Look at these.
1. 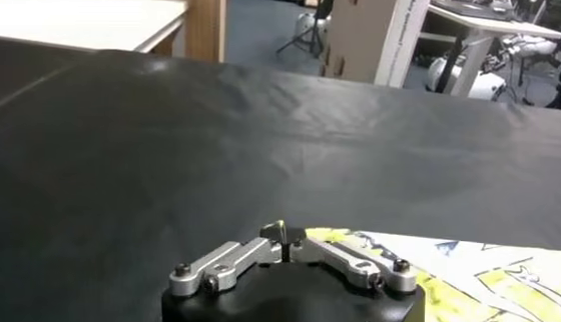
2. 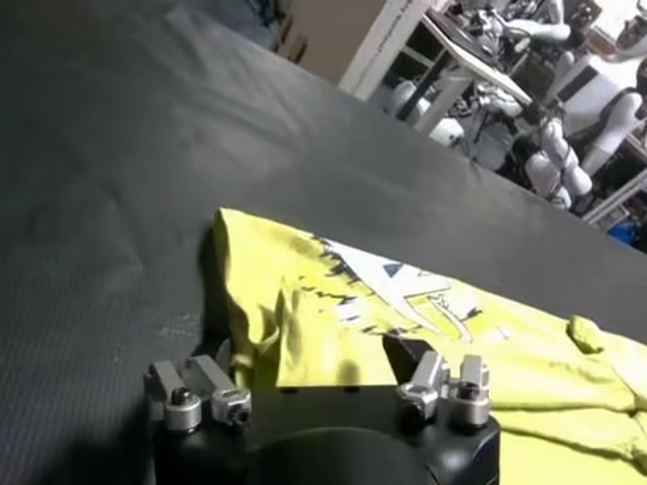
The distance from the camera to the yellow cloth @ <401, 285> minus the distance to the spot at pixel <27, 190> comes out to 11.4 cm.
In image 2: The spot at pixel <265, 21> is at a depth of 315.5 cm.
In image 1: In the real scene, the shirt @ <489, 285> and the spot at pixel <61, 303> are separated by 26.1 cm, point to point.
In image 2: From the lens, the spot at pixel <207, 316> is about 22.6 cm away.
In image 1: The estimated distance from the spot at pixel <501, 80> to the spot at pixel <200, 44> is 255.0 cm.
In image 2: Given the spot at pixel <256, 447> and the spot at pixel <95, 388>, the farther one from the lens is the spot at pixel <95, 388>.
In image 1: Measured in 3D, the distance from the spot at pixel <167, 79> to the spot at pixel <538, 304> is 43.9 cm.
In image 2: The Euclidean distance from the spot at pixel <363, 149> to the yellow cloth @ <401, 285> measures 20.7 cm.
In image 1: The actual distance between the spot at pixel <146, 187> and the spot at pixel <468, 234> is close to 26.7 cm.
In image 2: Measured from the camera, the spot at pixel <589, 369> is 35.8 cm away.
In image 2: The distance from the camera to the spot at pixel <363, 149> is 48.4 cm.
